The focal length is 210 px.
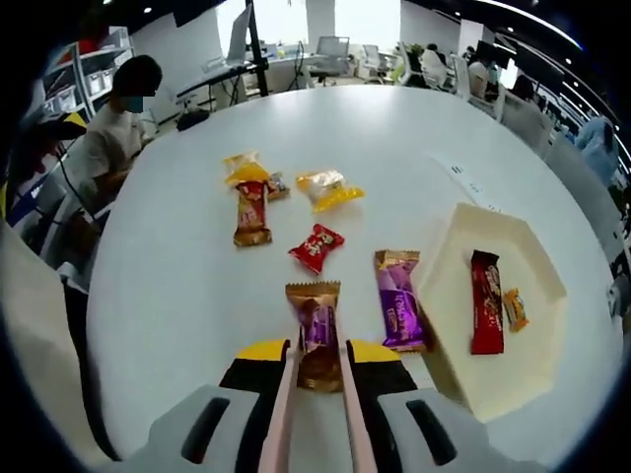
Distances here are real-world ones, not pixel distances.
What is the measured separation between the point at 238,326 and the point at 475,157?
17.45 inches

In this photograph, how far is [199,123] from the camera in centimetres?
41.1

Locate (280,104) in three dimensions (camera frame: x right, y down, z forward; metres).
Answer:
(-0.093, -0.333, 0.414)

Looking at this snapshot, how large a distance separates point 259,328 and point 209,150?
319 mm

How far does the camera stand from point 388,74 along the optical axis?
2.92 meters

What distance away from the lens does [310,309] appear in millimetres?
135

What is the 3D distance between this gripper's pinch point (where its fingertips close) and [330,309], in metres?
0.01

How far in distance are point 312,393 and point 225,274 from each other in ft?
0.41

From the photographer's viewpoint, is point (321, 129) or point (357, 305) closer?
point (357, 305)

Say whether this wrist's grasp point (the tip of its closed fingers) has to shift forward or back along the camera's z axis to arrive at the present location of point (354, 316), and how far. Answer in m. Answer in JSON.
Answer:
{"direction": "forward", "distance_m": 0.022}

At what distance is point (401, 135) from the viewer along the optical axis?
0.31 meters

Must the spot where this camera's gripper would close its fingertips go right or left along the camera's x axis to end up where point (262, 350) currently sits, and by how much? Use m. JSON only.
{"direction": "left", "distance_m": 0.037}

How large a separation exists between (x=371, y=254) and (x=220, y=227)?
0.15m

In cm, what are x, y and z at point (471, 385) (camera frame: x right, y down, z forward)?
(12.0, 11.2, 10.1)

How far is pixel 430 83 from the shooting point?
1.55 m

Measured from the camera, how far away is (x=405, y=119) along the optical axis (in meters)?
0.35

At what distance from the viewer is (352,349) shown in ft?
0.29

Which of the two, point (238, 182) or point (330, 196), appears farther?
point (238, 182)

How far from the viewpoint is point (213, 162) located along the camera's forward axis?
0.924 feet

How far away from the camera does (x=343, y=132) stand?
1.014ft

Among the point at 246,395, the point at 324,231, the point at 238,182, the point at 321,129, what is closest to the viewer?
the point at 246,395

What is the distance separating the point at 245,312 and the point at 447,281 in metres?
0.17

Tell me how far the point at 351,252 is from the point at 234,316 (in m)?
0.11

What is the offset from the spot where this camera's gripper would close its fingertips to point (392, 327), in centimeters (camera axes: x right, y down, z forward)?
(4.1, 0.4, 0.5)

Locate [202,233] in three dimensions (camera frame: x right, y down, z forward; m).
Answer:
(-0.127, -0.011, 0.202)

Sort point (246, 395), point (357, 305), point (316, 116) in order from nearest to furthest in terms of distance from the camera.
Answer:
1. point (246, 395)
2. point (357, 305)
3. point (316, 116)

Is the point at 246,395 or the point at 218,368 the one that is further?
the point at 218,368
